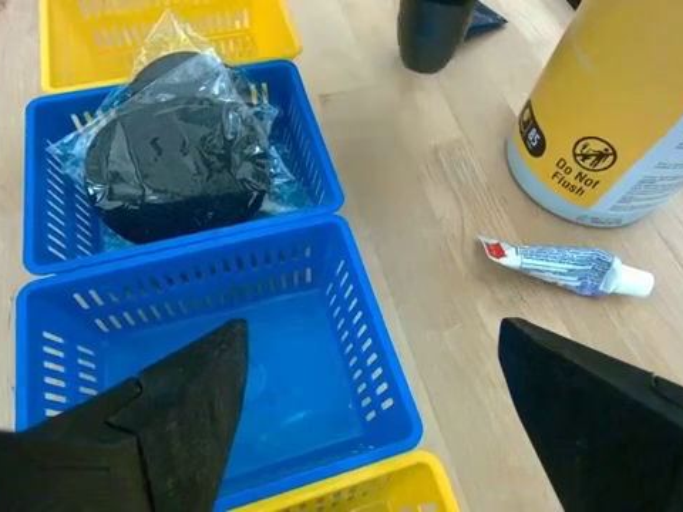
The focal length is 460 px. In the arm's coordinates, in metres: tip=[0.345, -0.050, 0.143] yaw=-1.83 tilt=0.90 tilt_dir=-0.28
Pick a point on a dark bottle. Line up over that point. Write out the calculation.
Dark bottle: pixel (431, 51)
Where the gripper would land: (342, 441)
Gap right in the image ≈ 0.056 m
Gap up in the image ≈ 0.218 m
Image right, in the arm's axes = (cos(yaw), sin(yaw)) = (cos(-1.83), sin(-1.83)) = (-0.256, -0.967)
Image up, in the arm's axes = (-sin(yaw), cos(yaw)) = (0.967, -0.256)
Move = gap right · image right + gap up · image up = 0.056 · (-0.256, -0.967) + 0.218 · (0.967, -0.256) = (0.196, -0.110) m
Target = tip + move = (0.345, -0.050) + (0.196, -0.110) = (0.541, -0.160) m
Length of the move = √(0.196² + (-0.110)²) = 0.225 m
Lined up already (within 0.02 m)? 0.225 ≥ 0.02, so no
